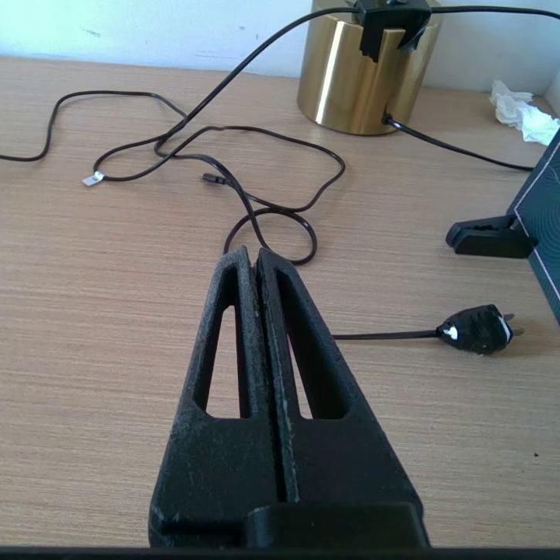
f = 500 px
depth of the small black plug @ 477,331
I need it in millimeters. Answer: 320 millimeters.
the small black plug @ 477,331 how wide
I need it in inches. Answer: 1.2 inches.
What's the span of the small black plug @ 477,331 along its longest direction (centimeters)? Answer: 4.4 centimeters.
